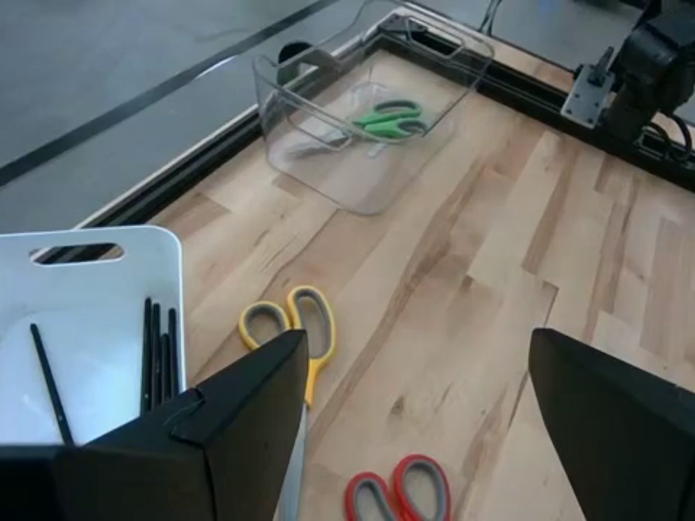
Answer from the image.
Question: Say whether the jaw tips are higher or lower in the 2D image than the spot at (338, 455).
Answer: higher

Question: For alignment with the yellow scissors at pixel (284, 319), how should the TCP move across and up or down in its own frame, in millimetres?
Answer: 89 mm left; 116 mm down

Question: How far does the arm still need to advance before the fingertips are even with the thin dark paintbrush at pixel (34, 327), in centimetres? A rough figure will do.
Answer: 21 cm

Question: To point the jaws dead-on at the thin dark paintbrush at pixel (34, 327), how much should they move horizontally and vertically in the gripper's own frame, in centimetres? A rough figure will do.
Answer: 26 cm left; 10 cm down

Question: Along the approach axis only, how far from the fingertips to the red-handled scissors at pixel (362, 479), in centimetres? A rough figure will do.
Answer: 15 cm

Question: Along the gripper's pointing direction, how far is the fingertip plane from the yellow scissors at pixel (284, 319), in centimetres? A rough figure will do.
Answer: 25 cm

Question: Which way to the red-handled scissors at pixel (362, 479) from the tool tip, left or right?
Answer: left

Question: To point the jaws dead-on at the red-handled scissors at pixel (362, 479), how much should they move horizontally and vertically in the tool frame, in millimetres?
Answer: 23 mm left; 192 mm down

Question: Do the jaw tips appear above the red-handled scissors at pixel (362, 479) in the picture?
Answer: yes

